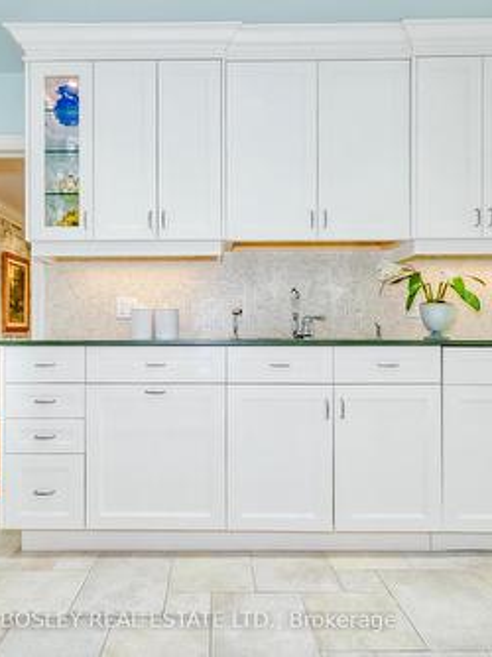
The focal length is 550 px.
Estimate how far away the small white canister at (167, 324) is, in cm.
287.7
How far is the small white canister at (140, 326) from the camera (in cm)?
286.9
